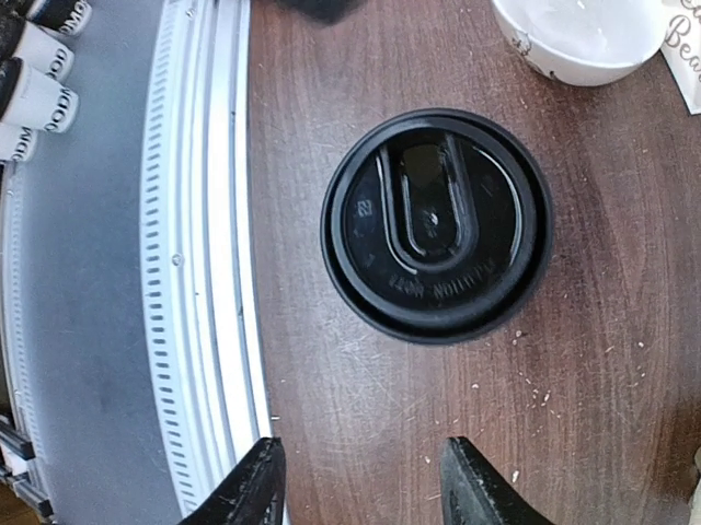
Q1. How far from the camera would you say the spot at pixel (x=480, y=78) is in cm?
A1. 23.4 centimeters.

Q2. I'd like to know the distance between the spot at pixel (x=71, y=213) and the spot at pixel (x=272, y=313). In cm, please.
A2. 31.5 centimeters.

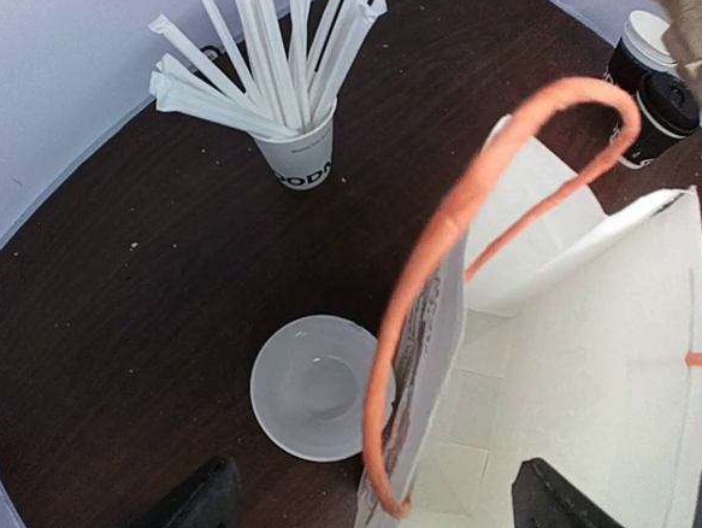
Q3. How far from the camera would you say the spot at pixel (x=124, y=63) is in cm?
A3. 44.1 centimeters.

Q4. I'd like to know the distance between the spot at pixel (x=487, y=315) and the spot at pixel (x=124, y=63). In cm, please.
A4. 54.5 centimeters.

